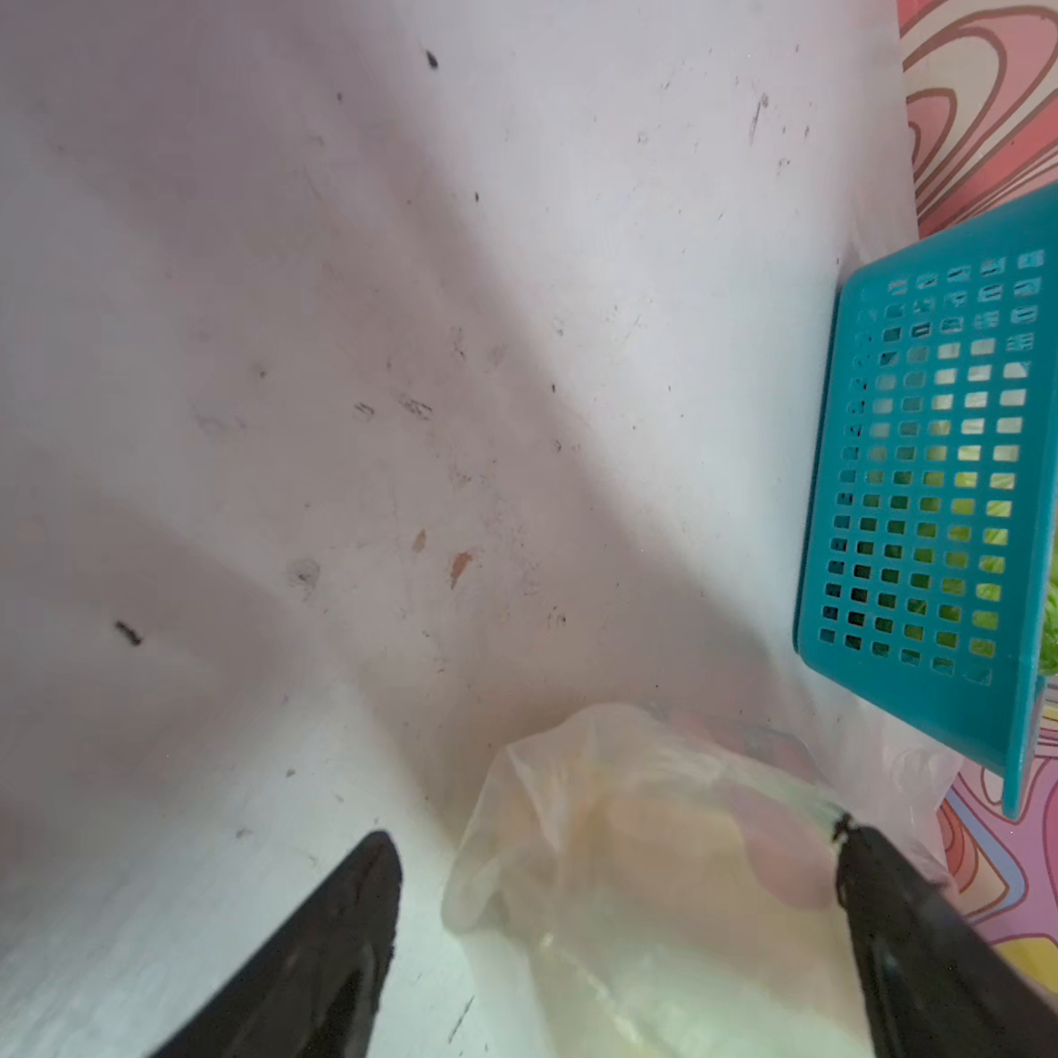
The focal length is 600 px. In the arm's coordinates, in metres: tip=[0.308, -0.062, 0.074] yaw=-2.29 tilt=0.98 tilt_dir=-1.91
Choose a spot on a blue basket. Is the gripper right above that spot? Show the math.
Blue basket: pixel (963, 321)
Where the gripper would land: (397, 749)
Error right in the picture: about 0.235 m
Error up in the picture: about 0.105 m
Picture right, in the arm's axes = (cos(yaw), sin(yaw)) = (cos(-2.29), sin(-2.29)) = (-0.659, -0.752)
Picture up, in the arm's axes = (-sin(yaw), cos(yaw)) = (0.752, -0.659)
Move = error right * picture right + error up * picture up = 0.235 * (-0.659, -0.752) + 0.105 * (0.752, -0.659) = (-0.076, -0.246) m
New position = tip + move = (0.308, -0.062) + (-0.076, -0.246) = (0.232, -0.308) m
Distance to move = sqrt((-0.076)^2 + (-0.246)^2) = 0.257 m
Lined up (within 0.02 m)? 0.257 >= 0.02, so no
